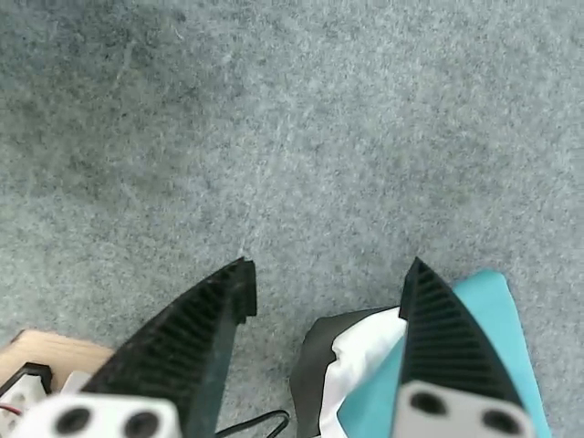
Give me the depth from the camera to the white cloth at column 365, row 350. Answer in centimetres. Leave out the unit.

26.6

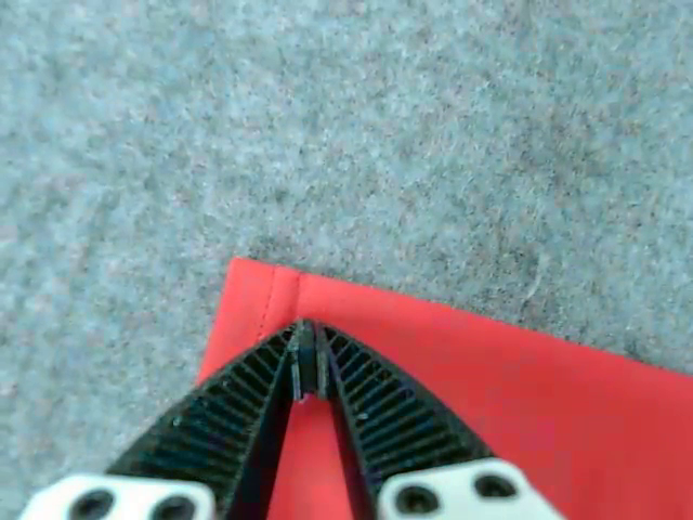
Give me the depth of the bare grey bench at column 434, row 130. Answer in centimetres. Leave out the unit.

13.8

